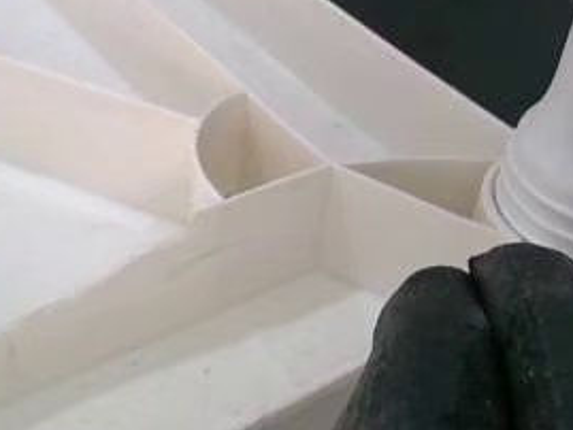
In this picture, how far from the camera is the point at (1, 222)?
20.6 centimetres.

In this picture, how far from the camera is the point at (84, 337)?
16.9 centimetres.

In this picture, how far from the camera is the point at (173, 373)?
17.5 centimetres.

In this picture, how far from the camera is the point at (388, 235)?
18.5 centimetres.

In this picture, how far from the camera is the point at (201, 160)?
18.4 centimetres.

